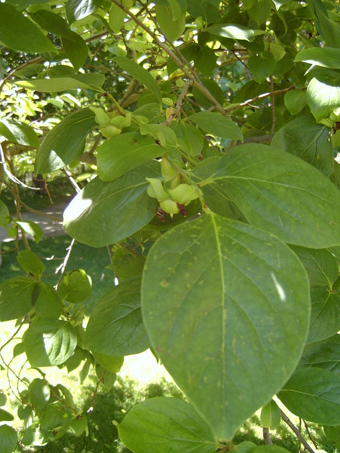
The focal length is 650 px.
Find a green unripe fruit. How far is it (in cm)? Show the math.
Location: (184, 193)
Edge pixels: (170, 194), (198, 192)
Size in the image = sqrt((198 - 170)^2 + (194 - 192)^2) = 28 px
Physical size: about 1.9 cm
Depth = focal length * physical size / size in the image = 650 * 1.9 / 28 = 44.1 cm
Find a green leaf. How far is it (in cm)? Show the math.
Location: (225, 315)
Edge pixels: (208, 214), (231, 438)
Size in the image = sqrt((231 - 208)^2 + (438 - 214)^2) = 225 px
Physical size: about 13.1 cm
Depth = focal length * physical size / size in the image = 650 * 13.1 / 225 = 37.8 cm
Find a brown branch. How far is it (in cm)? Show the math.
Location: (263, 96)
Edge pixels: (225, 109), (306, 87)
Size in the image = sqrt((306 - 225)^2 + (109 - 87)^2) = 84 px
Physical size: about 10.6 cm
Depth = focal length * physical size / size in the image = 650 * 10.6 / 84 = 82.0 cm
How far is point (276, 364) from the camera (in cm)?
36.5
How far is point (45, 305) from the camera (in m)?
0.83
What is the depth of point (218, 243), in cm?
40.1
